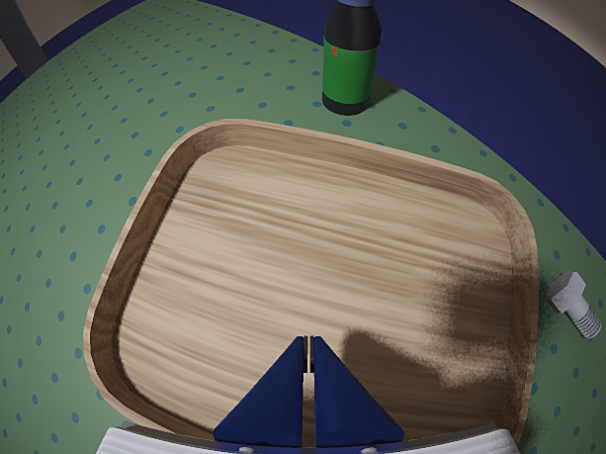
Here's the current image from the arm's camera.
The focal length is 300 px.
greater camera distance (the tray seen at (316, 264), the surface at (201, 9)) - The surface at (201, 9)
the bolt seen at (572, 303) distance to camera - 6.0in
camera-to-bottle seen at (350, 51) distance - 7.9in
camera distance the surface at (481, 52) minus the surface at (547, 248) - 56.0in
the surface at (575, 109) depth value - 55.8in
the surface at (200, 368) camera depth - 6.6in
